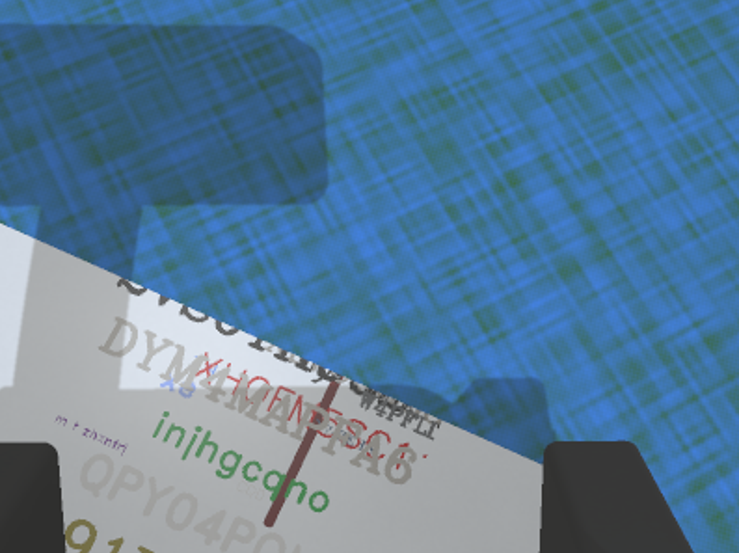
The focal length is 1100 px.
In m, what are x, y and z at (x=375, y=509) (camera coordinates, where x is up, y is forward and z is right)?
(-0.035, 0.166, 0.001)

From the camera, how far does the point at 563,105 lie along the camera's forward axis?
7.60 inches

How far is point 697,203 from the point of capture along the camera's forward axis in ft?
0.61

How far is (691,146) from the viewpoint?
0.19 meters

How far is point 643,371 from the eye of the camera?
176 millimetres

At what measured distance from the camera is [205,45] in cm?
19.3

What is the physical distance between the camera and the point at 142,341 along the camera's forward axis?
0.569ft

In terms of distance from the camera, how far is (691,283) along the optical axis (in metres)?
0.18

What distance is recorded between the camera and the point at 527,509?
0.549ft

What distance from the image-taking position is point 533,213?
0.18 meters

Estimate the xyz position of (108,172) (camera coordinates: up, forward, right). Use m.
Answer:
(0.017, 0.184, -0.043)
